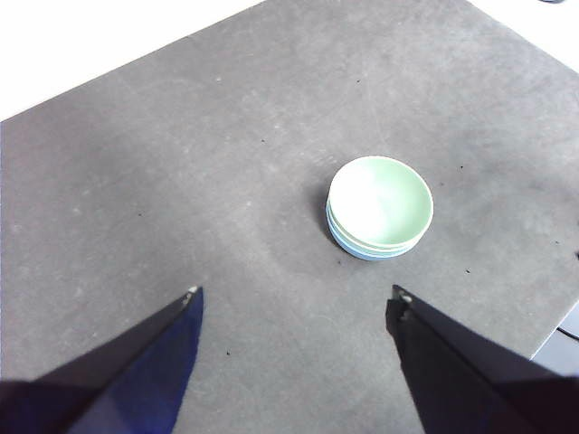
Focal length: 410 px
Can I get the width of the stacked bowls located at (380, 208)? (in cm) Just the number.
15.4

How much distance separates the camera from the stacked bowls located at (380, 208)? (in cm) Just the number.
63.2

